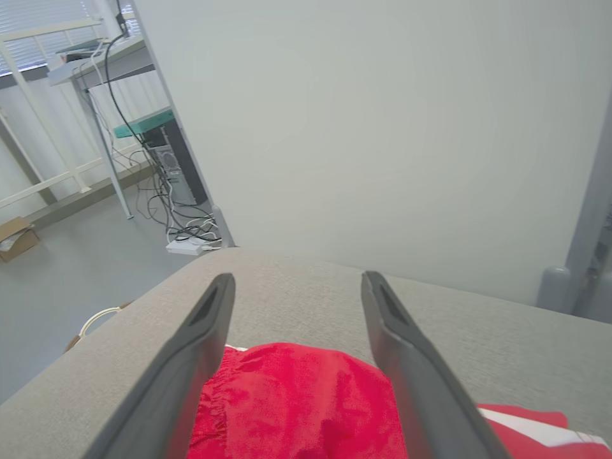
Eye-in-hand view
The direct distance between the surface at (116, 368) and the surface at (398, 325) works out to 39.8 cm.
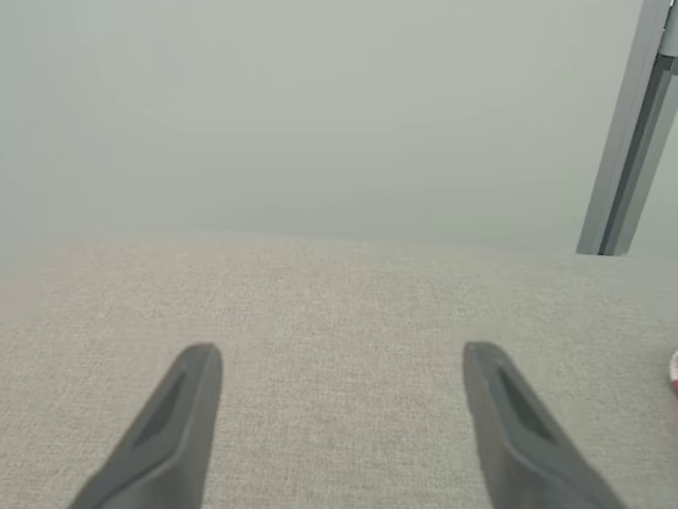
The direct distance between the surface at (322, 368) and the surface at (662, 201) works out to 58.0 cm.
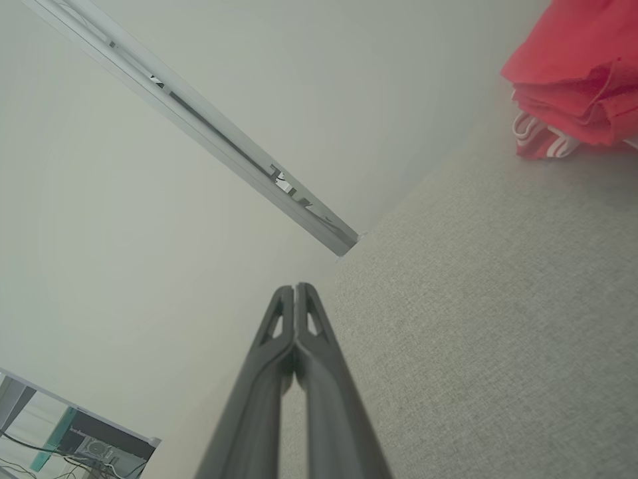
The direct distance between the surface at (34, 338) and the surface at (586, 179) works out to 110.1 cm.
